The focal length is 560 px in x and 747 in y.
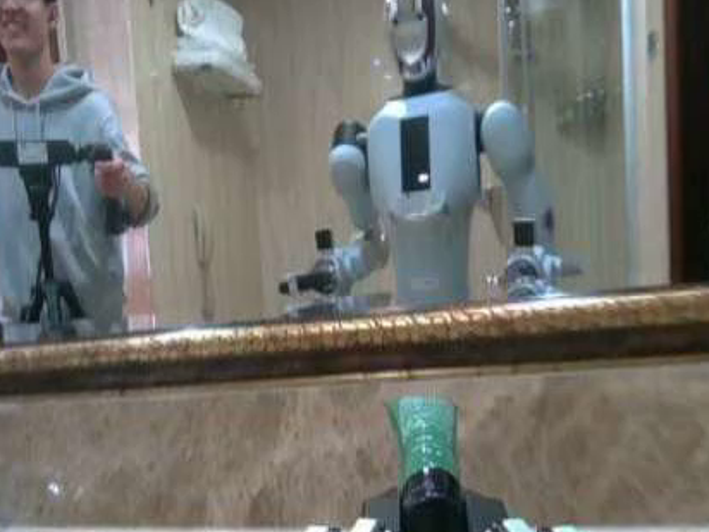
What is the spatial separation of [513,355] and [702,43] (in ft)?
4.45

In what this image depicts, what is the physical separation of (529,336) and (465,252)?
946mm

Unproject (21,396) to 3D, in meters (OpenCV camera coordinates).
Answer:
(-0.409, 0.123, 0.718)

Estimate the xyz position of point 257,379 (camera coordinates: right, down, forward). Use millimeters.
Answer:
(-106, 96, 627)

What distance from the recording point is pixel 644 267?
2.09 meters

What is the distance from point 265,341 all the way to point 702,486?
45.2 centimetres

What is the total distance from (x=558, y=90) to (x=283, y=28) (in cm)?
156.2

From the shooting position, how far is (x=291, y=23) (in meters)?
3.27

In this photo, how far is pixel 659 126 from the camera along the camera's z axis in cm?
201.4

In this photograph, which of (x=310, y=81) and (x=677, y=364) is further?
(x=310, y=81)

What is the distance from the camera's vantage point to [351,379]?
59.5 centimetres

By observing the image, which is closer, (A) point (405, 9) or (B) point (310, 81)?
(A) point (405, 9)

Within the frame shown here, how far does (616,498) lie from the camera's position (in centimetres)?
52.2

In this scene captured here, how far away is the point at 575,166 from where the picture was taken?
2529mm

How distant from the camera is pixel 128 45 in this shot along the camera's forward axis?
7.719 ft

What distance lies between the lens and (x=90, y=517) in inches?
27.37

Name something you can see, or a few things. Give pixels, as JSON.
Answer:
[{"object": "tube", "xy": [422, 453]}]
